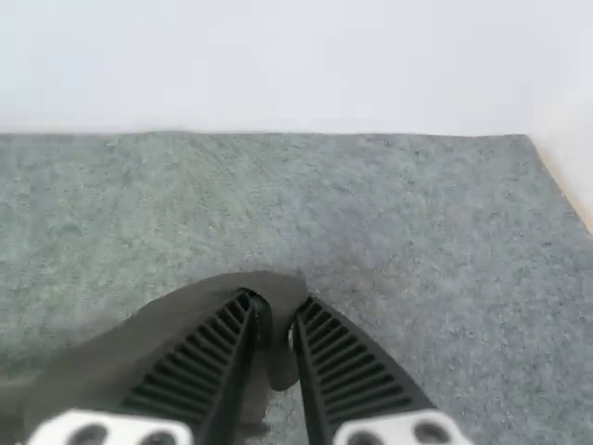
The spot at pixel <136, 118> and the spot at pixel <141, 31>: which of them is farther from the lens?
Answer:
The spot at pixel <136, 118>.
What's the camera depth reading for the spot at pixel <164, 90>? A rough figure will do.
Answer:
Roughly 34 centimeters.
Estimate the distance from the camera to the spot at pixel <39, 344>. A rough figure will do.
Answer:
Roughly 26 centimeters.
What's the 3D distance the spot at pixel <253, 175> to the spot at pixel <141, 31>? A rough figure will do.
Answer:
Roughly 14 centimeters.
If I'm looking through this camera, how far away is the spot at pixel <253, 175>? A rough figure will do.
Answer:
Roughly 37 centimeters.
